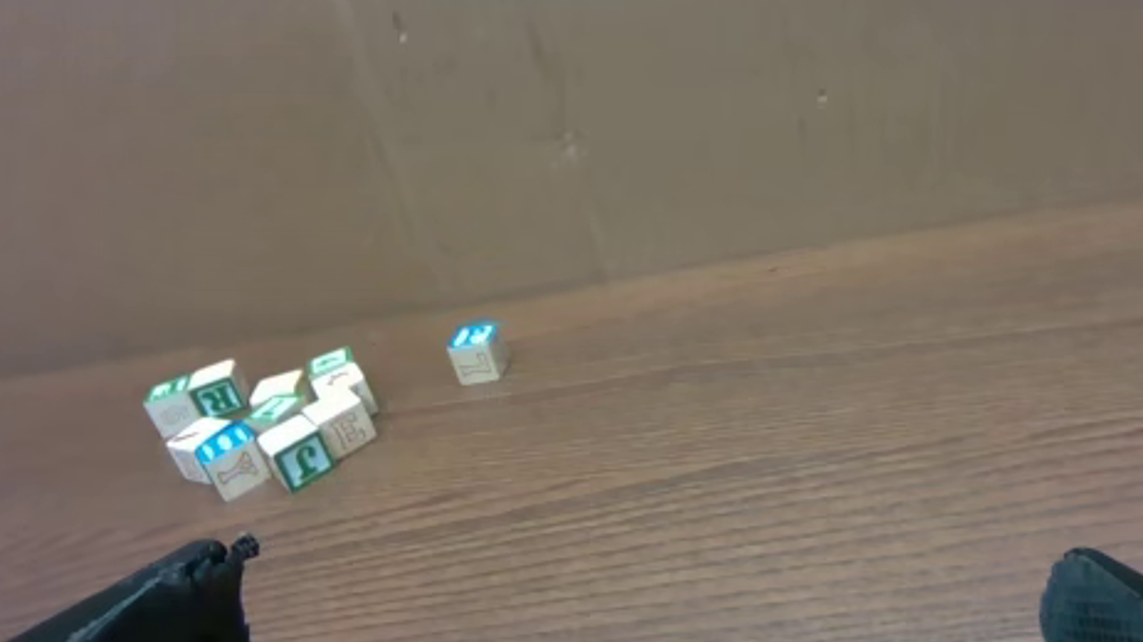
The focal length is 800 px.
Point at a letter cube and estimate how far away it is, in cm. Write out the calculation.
Position in the image: (480, 354)
Opposite edges: (469, 324), (488, 380)
Apparent size = √((488 - 469)² + (380 - 324)²) = 59 px
Physical size ≈ 4.0 cm
Distance = focal length · physical size / apparent size = 800 · 4.0 / 59 = 54.2 cm
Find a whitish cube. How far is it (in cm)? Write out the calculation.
Position in the image: (336, 411)
Opposite edges: (324, 395), (359, 449)
Apparent size = √((359 - 324)² + (449 - 395)²) = 64 px
Physical size ≈ 4.1 cm
Distance = focal length · physical size / apparent size = 800 · 4.1 / 64 = 51.2 cm
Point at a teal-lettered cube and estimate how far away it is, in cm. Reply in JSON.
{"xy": [216, 386], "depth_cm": 58.2}
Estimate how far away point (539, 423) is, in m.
0.486
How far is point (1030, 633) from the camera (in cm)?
28.5
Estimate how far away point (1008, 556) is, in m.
0.317
